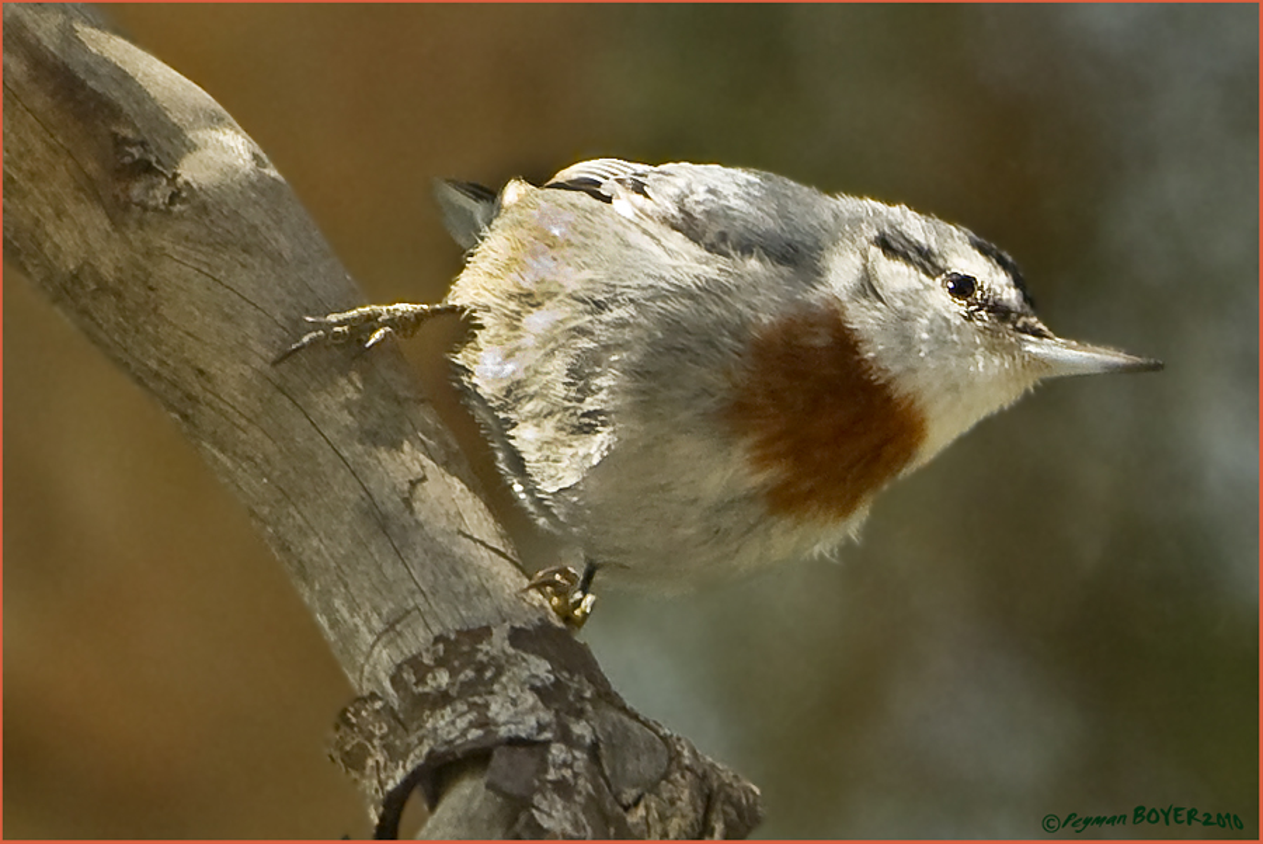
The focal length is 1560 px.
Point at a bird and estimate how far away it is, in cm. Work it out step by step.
Position in the image: (719, 363)
Endpoints: (291, 348), (1154, 363)
Apparent size = √((1154 − 291)² + (363 − 348)²) = 863 px
Real size ≈ 11.2 cm
Distance from the camera = focal length × real size ÷ apparent size = 1560 × 11.2 ÷ 863 = 20.2 cm
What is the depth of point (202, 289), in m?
0.198
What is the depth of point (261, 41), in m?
0.252
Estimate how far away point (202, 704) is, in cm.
25.5
